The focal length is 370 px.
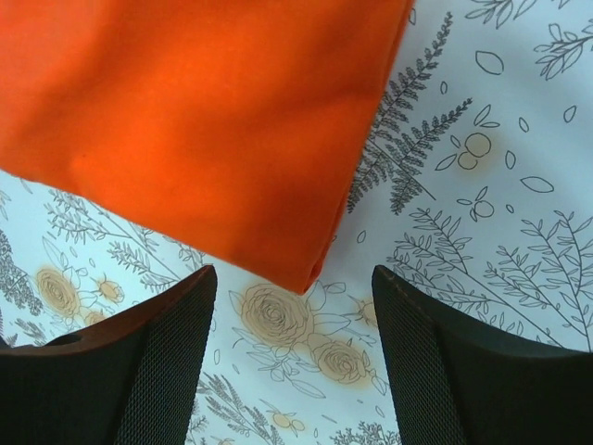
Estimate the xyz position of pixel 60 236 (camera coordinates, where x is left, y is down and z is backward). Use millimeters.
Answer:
(152, 7, -231)

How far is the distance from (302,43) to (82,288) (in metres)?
0.219

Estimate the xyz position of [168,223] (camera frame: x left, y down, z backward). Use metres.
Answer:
(0.060, -0.001, -0.171)

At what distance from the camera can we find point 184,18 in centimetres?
12.5

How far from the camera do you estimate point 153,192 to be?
0.541ft

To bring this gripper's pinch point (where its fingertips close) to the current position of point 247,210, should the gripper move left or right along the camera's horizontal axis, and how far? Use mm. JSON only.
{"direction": "left", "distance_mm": 19}

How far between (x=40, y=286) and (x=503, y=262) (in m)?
0.295

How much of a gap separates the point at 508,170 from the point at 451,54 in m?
0.045

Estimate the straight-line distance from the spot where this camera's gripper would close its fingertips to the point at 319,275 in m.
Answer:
0.023

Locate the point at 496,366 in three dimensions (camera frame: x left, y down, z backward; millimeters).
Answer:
(-31, 22, -56)

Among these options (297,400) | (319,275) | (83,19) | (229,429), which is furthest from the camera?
(229,429)

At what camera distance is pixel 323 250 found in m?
0.162

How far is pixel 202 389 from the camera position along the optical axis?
0.782 ft

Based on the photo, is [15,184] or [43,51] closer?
[43,51]

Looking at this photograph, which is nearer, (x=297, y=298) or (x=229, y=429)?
(x=297, y=298)

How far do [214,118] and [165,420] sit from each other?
10.3 centimetres

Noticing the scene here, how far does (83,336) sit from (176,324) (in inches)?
1.03

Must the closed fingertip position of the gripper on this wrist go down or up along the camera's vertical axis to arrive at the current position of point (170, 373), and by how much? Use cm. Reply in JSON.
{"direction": "down", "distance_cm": 2.0}

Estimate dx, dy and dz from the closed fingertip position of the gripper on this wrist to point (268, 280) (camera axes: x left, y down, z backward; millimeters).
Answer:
(13, 8, -35)

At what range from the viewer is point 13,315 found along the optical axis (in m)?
0.292

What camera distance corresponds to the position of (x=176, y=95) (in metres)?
0.141

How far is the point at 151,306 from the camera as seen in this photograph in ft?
0.327

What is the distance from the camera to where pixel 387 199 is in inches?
5.79

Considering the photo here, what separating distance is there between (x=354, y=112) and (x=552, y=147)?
0.067 meters

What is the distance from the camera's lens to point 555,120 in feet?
0.385

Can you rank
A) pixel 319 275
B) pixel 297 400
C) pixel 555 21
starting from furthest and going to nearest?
pixel 297 400 > pixel 319 275 > pixel 555 21
